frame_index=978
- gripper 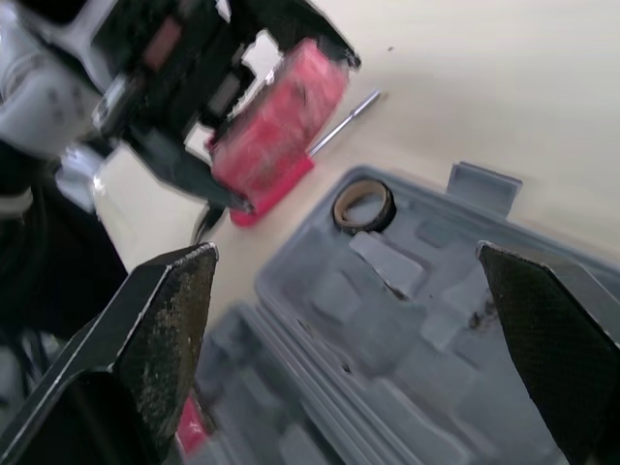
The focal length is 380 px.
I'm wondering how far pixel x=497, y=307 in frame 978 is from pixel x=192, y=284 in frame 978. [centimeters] 7.3 centimeters.
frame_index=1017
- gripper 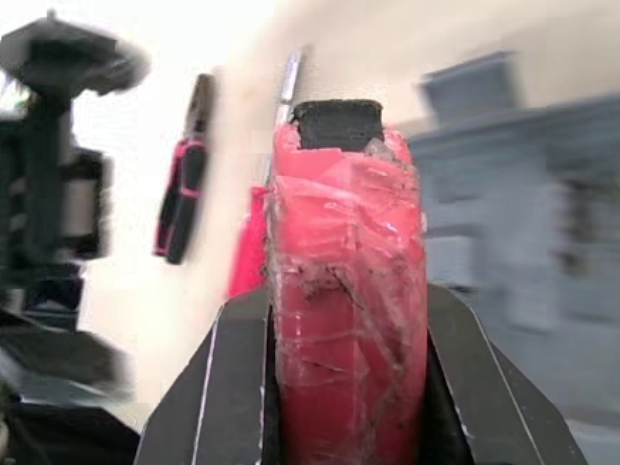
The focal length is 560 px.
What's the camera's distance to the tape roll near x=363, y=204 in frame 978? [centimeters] 25.8 centimeters.
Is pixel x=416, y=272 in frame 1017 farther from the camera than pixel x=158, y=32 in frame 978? No.
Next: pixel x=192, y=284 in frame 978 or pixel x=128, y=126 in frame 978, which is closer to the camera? Pixel x=192, y=284 in frame 978.
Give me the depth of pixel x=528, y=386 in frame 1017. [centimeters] 6.6 centimeters.
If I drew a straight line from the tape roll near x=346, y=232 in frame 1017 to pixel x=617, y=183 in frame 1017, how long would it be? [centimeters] 13.8 centimeters.
